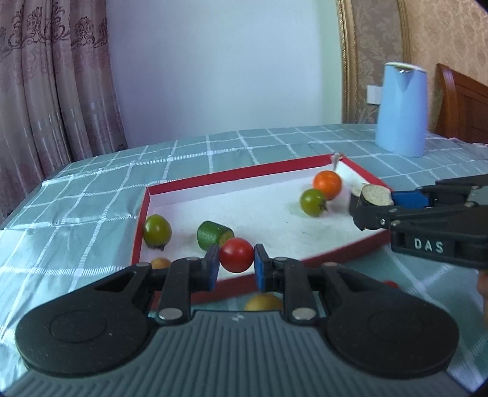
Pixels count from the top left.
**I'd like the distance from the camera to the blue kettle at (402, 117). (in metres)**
0.431 metres

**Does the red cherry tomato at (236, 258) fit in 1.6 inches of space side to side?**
yes

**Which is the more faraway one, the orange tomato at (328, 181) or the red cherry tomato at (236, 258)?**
the orange tomato

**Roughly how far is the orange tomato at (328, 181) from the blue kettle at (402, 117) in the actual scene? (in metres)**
0.354 metres

